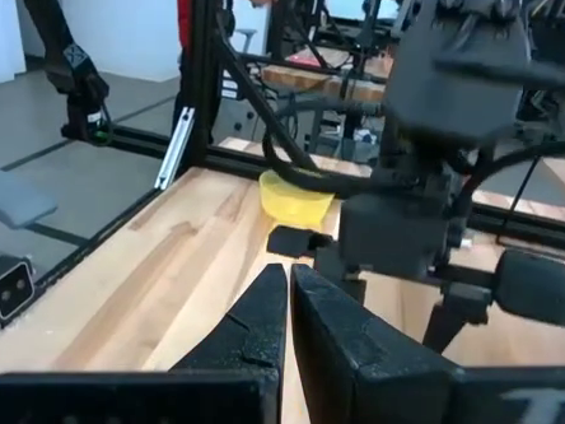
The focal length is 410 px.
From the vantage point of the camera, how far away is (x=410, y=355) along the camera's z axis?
64 millimetres

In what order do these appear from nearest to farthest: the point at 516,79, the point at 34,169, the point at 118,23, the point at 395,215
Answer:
the point at 516,79, the point at 395,215, the point at 34,169, the point at 118,23

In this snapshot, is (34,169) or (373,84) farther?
(34,169)

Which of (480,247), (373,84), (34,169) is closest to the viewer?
(480,247)

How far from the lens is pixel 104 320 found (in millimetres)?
403

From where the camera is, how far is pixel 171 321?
0.416 meters

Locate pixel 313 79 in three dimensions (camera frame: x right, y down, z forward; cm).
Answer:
(12.8, -56.2, 178.1)

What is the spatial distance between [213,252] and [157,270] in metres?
0.079

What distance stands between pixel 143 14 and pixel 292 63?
2691mm

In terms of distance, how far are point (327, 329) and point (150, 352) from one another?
1.148 ft

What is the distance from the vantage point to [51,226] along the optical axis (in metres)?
2.104

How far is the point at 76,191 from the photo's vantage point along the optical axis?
96.92 inches

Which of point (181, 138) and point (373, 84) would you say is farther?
point (373, 84)

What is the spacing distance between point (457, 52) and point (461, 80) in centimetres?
1.3

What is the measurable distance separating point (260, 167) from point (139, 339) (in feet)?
1.464

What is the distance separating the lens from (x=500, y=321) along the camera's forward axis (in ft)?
1.642

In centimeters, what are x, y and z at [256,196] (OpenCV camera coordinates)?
(-4.5, -2.5, 69.6)

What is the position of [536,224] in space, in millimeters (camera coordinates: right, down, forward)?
(429, 22, 730)

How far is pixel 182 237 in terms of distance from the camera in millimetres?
556

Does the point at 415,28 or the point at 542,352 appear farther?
the point at 542,352

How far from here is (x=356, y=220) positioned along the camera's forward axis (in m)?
0.231

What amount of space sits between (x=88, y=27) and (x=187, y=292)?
4.374 m

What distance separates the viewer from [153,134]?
0.829 meters
